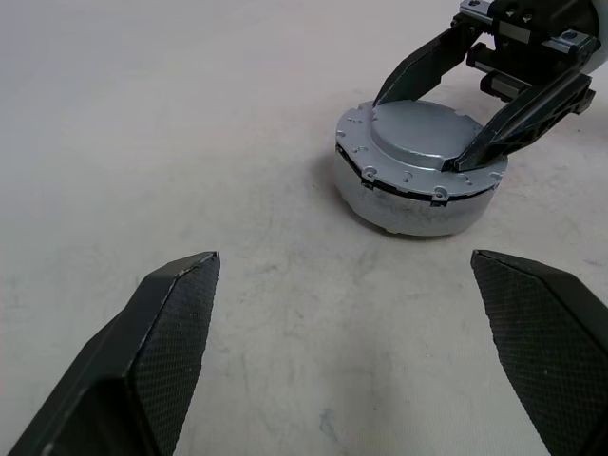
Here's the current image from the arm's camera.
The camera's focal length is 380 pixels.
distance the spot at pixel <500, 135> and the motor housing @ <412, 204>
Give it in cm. My estimate is 5.1 cm.
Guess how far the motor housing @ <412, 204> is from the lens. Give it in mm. It's roughly 171 mm from the lens.
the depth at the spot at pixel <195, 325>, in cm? The camera is 8.2 cm from the spot at pixel <195, 325>.
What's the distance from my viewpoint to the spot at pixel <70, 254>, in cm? About 18.2 cm from the camera.
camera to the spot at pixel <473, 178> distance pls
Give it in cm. I'd say 17.3 cm.
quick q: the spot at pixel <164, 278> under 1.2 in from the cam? no
